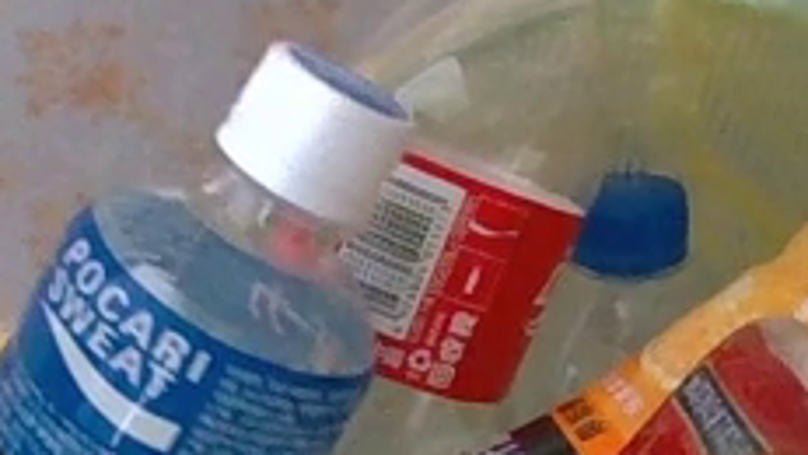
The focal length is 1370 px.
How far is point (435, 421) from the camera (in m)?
0.290
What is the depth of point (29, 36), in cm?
58.1
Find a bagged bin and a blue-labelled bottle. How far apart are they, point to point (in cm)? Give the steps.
Bagged bin: pixel (806, 75), depth ≈ 27.4 cm
Blue-labelled bottle: pixel (183, 365), depth ≈ 21.9 cm
Gap across the image ≈ 13.2 cm
Depth gap = 27.4 − 21.9 = 5.5 cm
Total distance = √(gap across the image² + depth gap²) = √(13.2² + 5.5²) = 14.3 cm
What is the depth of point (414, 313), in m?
0.280
